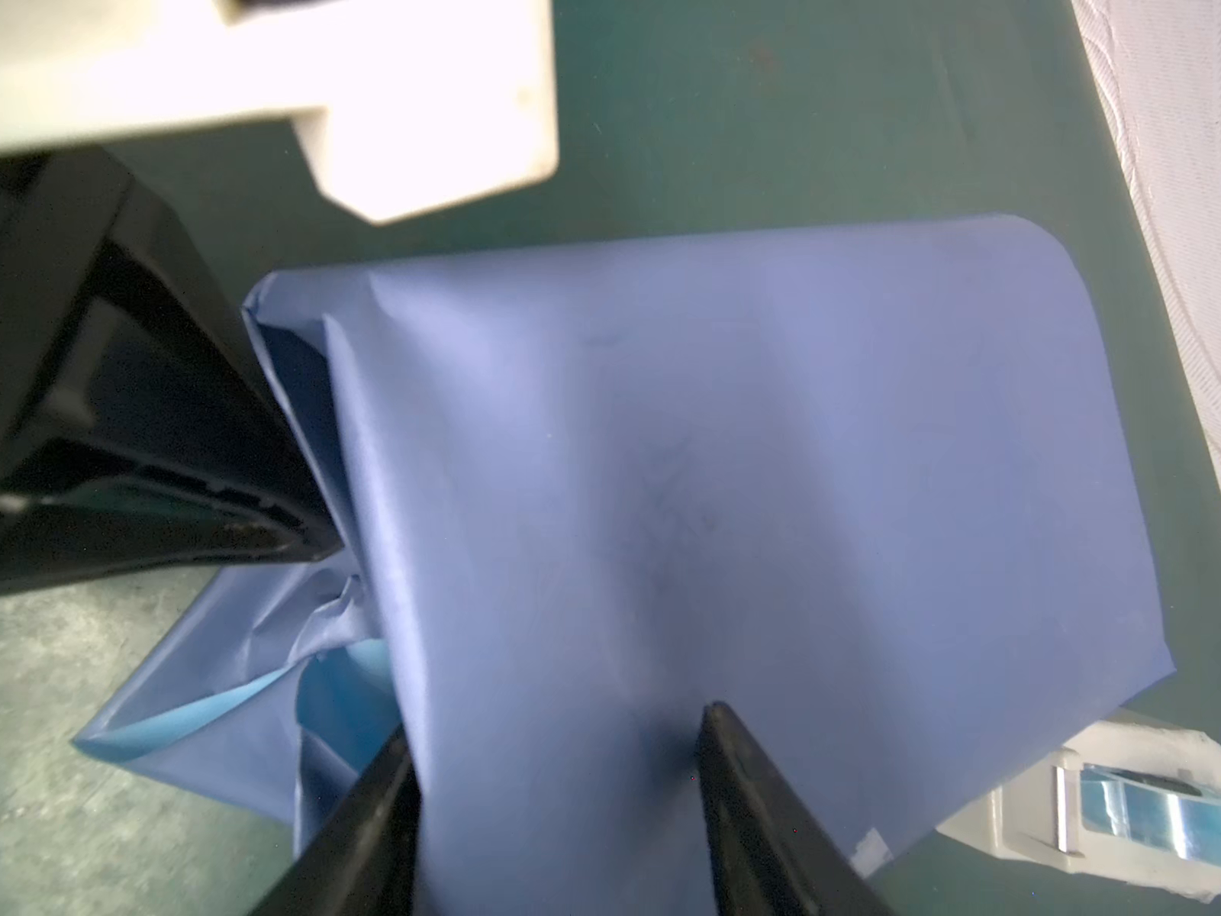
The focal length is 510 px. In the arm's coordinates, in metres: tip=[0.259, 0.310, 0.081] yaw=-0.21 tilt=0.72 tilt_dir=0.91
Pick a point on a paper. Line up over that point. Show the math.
Paper: at (722, 437)
Going straight down, the gripper lands at: (552, 732)
Gap right in the picture ≈ 0.036 m
Gap up in the picture ≈ 0.053 m
Picture right, in the arm's axes = (cos(yaw), sin(yaw)) = (cos(-0.21), sin(-0.21)) = (0.978, -0.208)
Picture up, in the arm's axes = (-sin(yaw), cos(yaw)) = (0.208, 0.978)
Move = gap right · picture right + gap up · picture up = 0.036 · (0.978, -0.208) + 0.053 · (0.208, 0.978) = (0.046, 0.044) m
New position = tip + move = (0.259, 0.310) + (0.046, 0.044) = (0.305, 0.354) m
Distance to move = √(0.046² + 0.044²) = 0.064 m
Lined up already (within 0.02 m)? 0.064 ≥ 0.02, so no
